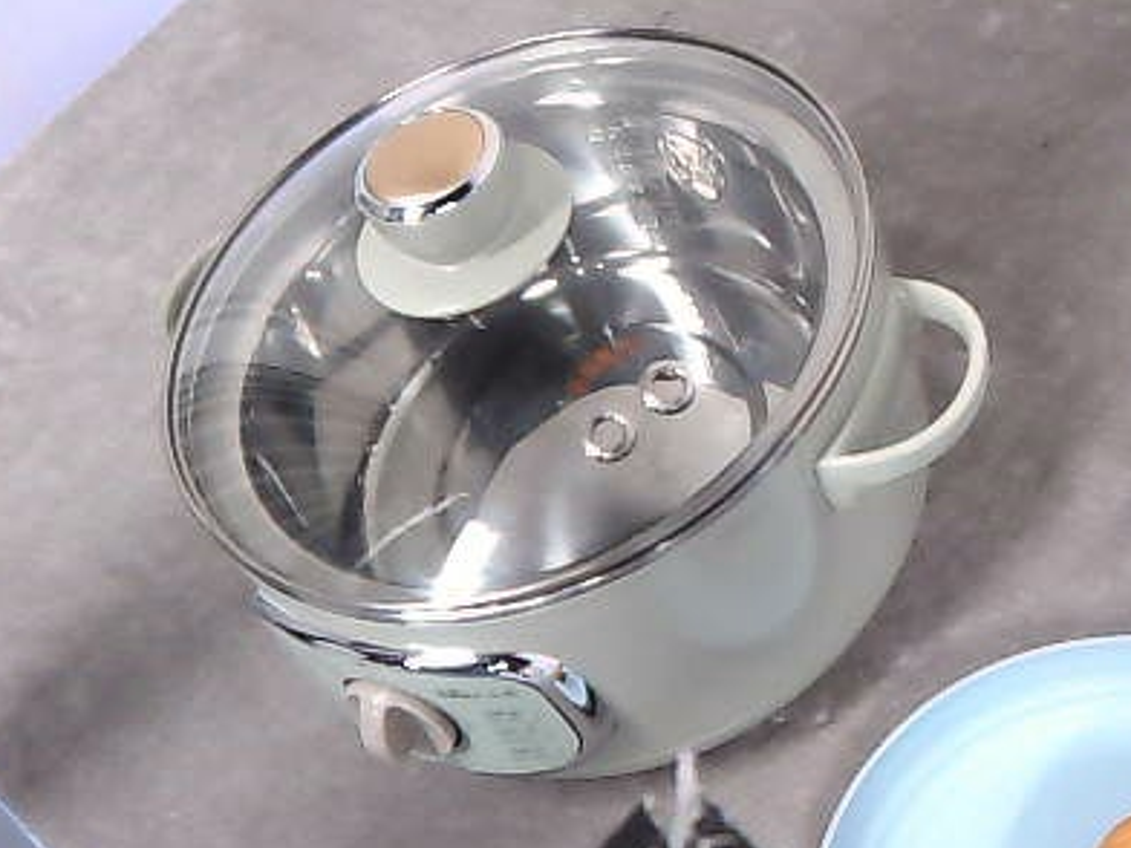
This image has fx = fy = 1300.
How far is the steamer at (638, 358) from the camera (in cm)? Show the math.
Real size ~ 22.6 cm
Opposite edges: (274, 624), (868, 191)
Size in the image = sqrt((868 - 274)**2 + (624 - 191)**2) = 735 px
Distance = focal length * real size / size in the image = 1300 * 22.6 / 735 = 40.0 cm
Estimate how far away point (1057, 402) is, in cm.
50.4
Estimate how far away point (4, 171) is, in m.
0.795
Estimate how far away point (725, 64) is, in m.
0.442
